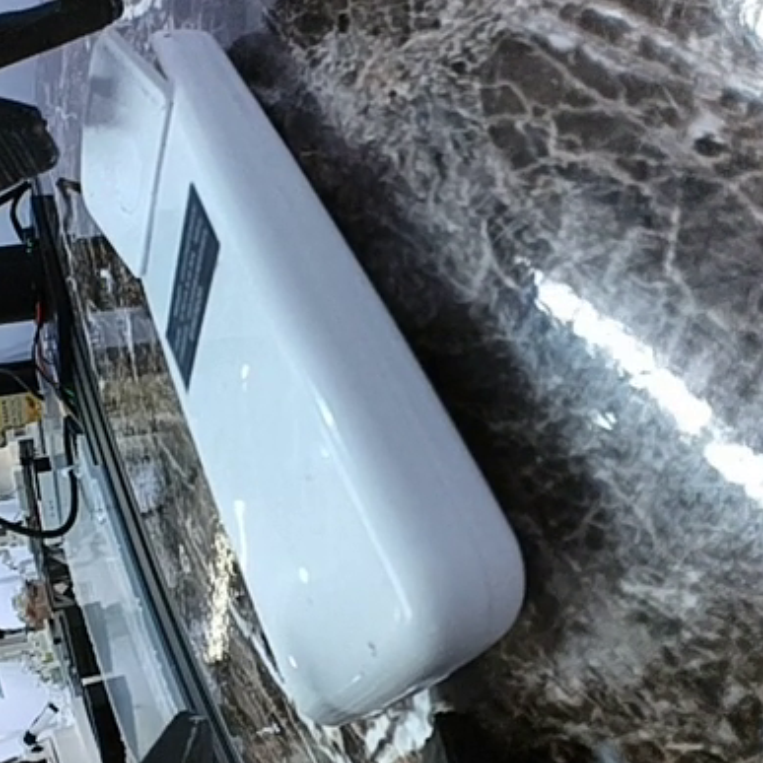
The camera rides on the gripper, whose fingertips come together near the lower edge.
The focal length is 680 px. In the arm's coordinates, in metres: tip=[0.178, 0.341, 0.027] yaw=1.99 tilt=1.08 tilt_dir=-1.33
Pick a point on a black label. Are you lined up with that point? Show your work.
Black label: pixel (200, 245)
Where the gripper would land if it went straight down: (325, 741)
Offset right in the image ≈ -0.039 m
Offset up in the image ≈ 0.071 m
Image right, in the arm's axes = (cos(yaw), sin(yaw)) = (cos(1.99), sin(1.99)) = (-0.407, 0.913)
Image up, in the arm's axes = (-sin(yaw), cos(yaw)) = (-0.913, -0.407)
Move = offset right × image right + offset up × image up = -0.039 × (-0.407, 0.913) + 0.071 × (-0.913, -0.407) = (-0.049, -0.065) m
Target = tip + move = (0.178, 0.341) + (-0.049, -0.065) = (0.129, 0.276) m
Distance to move = √((-0.049)² + (-0.065)²) = 0.081 m
Lined up (within 0.02 m)? 0.081 ≥ 0.02, so no
